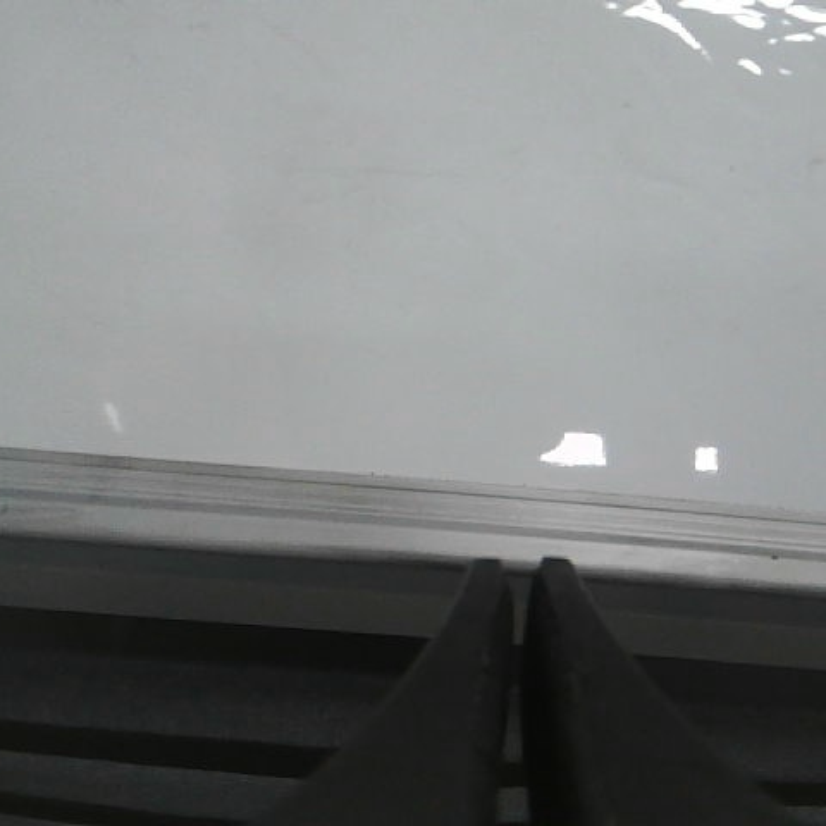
Question: In this image, how far are the gripper's fingertips from the rail located at 523,515?
Answer: approximately 0.078 metres

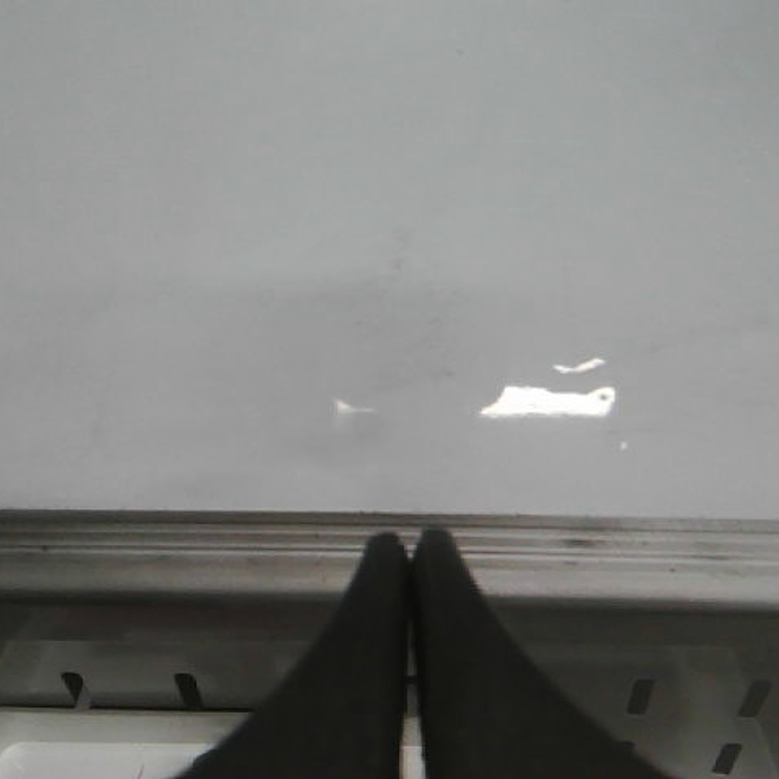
Question: In this image, how far are the gripper's fingertips from the white tray located at 96,750?
Answer: approximately 0.237 metres

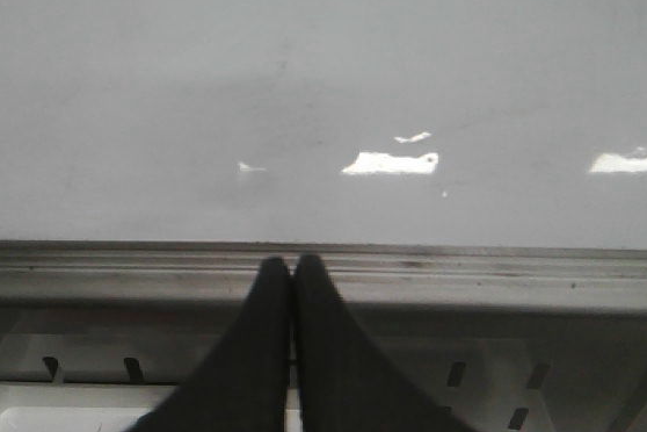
Question: In this image, how far are the gripper's fingertips from the rail located at 437,265?
Answer: approximately 0.072 metres

